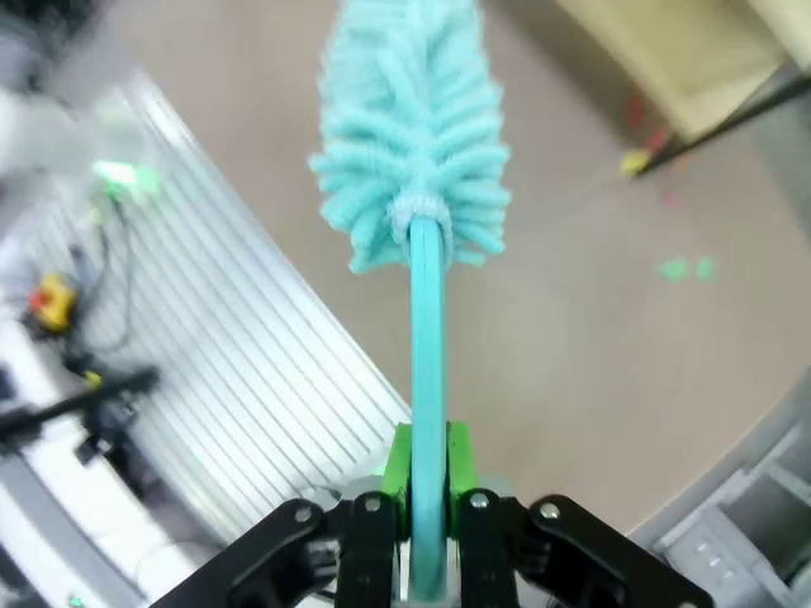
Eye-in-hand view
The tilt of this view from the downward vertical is 6°.
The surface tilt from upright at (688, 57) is 88°.
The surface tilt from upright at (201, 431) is 89°.
